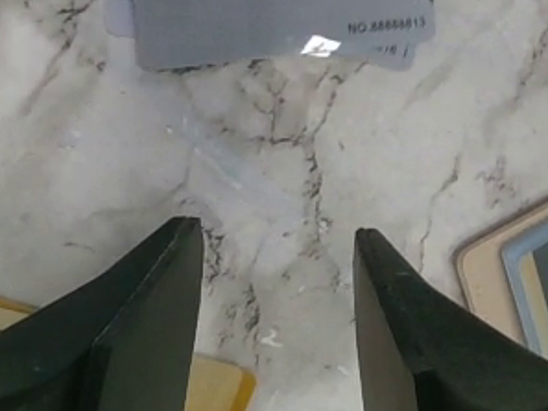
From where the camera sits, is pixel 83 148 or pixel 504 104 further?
pixel 504 104

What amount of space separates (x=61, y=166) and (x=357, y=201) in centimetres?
8.3

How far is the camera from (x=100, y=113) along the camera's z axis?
0.596 feet

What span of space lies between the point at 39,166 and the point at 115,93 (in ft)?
0.085

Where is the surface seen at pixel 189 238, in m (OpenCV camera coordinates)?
(-0.016, 0.006, 0.137)

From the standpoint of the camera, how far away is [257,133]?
0.197 meters

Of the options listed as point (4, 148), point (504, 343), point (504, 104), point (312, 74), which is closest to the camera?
point (504, 343)

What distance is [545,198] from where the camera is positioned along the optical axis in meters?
0.236

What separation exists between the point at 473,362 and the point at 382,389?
1.6 cm

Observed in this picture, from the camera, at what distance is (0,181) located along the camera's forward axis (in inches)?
6.96

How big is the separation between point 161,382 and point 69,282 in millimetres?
81

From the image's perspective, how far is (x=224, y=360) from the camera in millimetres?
206

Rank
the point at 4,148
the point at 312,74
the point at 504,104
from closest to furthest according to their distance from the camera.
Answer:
the point at 4,148 → the point at 312,74 → the point at 504,104

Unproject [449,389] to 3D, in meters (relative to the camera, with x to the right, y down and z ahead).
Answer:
(0.016, 0.017, 0.066)

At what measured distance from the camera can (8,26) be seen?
0.171 m

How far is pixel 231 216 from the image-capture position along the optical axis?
19.9 centimetres

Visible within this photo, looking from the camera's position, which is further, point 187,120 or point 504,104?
point 504,104

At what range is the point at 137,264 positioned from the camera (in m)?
0.118

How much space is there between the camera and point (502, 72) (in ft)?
0.725

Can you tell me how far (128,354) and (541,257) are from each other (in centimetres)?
17.0

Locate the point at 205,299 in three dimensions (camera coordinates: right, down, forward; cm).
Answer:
(-1.8, 2.5, 20.1)

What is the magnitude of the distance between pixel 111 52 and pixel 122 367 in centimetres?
10.9

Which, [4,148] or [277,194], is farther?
[277,194]
